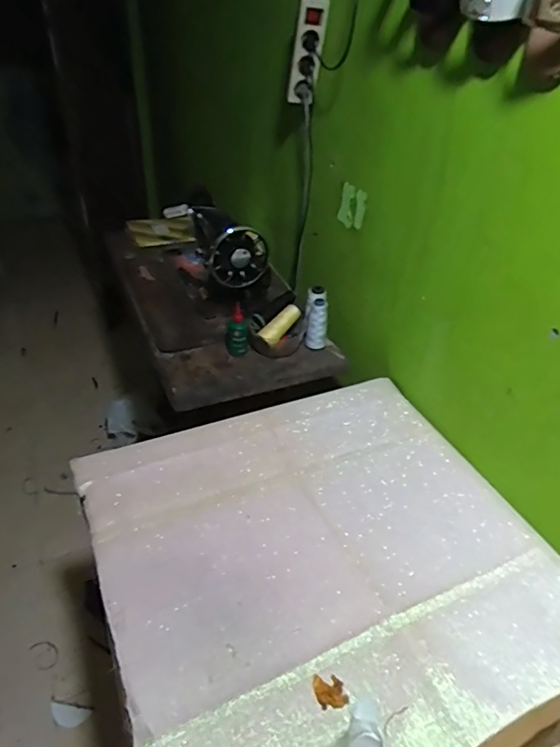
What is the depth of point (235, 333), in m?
1.052
